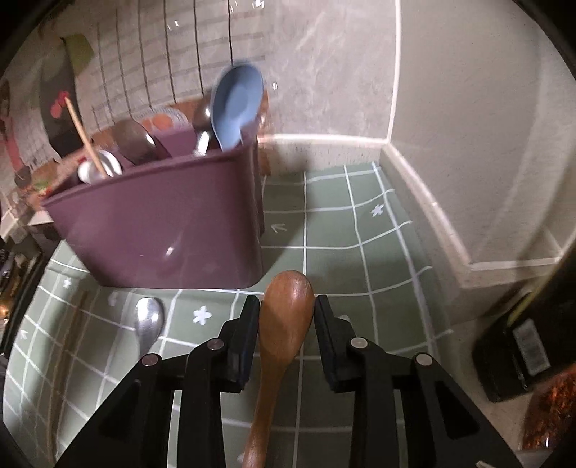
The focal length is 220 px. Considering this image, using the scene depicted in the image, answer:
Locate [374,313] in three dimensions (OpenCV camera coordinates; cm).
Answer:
(6.1, 4.8, 14.1)

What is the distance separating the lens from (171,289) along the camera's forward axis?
0.160 metres

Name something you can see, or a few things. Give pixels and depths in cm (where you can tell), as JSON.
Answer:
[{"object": "wooden spoon", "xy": [286, 324], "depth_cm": 10.9}, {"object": "holder", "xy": [162, 230], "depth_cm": 11.6}, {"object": "dark bottle", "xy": [522, 342]}, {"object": "metal spoon", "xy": [148, 320], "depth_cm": 14.0}]

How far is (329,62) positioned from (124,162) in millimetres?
230

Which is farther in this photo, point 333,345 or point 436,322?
point 436,322

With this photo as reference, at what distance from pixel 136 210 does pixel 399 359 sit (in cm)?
14.9

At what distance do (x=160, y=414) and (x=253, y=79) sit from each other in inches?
7.08

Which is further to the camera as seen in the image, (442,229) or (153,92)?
(153,92)

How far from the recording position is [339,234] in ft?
0.648

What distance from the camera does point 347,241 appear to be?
0.624 ft

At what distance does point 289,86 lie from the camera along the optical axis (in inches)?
7.95

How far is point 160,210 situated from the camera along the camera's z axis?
10.6 centimetres

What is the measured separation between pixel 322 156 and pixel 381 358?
0.773ft

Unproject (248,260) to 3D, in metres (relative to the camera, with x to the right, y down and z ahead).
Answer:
(-0.026, 0.011, 0.145)

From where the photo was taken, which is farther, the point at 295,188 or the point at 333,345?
the point at 295,188

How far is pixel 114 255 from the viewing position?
0.129m

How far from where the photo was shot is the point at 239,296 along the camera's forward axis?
15.8 centimetres

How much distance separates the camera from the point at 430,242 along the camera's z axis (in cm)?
13.7
